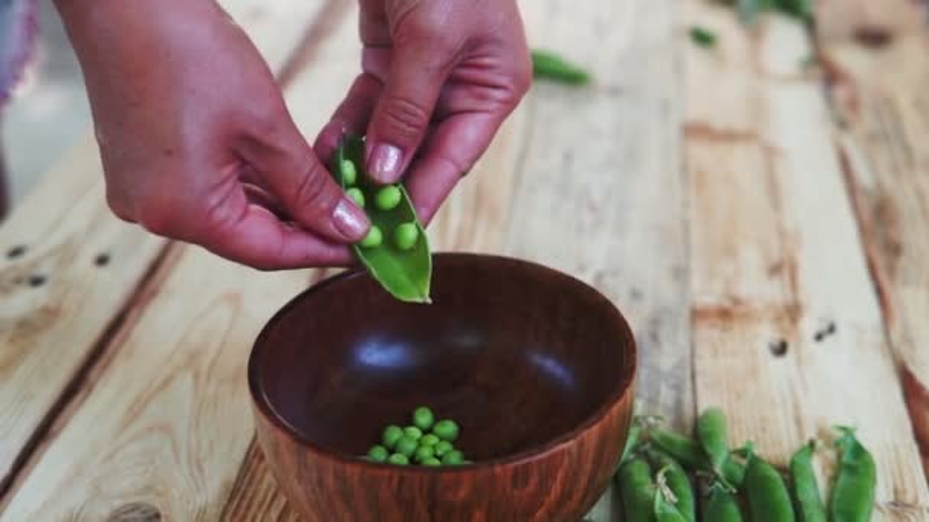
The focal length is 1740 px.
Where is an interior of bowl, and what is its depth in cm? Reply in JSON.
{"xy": [445, 359], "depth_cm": 65.5}
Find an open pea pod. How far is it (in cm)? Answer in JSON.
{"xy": [387, 251], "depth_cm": 63.2}
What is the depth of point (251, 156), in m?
0.572
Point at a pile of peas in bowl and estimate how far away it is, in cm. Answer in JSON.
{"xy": [419, 443], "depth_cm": 60.8}
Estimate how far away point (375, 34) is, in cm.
70.8
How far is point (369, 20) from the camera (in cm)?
70.8
